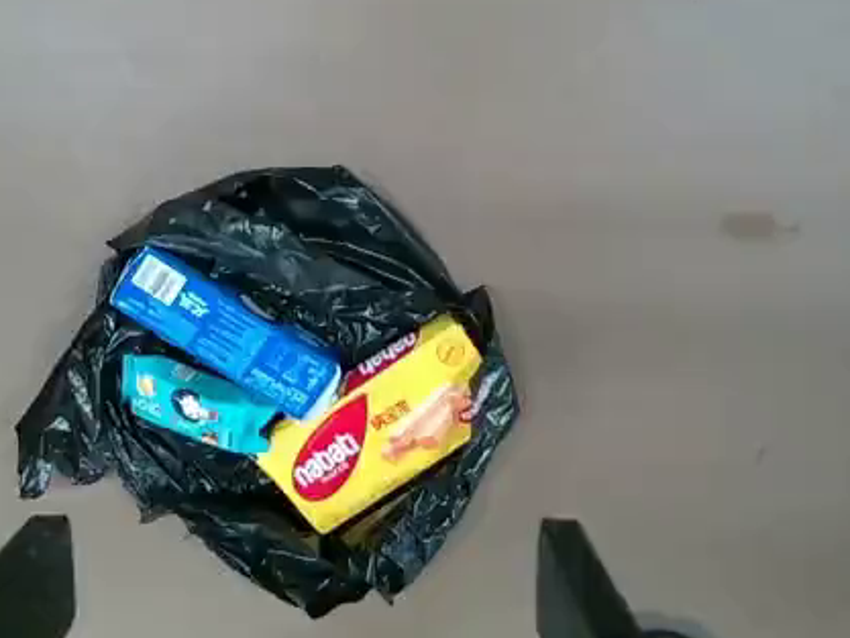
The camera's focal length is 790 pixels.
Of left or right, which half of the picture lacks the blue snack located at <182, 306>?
right

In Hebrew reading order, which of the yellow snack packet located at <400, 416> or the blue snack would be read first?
the yellow snack packet

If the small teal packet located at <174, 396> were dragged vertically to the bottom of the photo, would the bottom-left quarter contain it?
yes

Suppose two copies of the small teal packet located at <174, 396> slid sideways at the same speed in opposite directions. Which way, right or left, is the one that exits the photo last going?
right

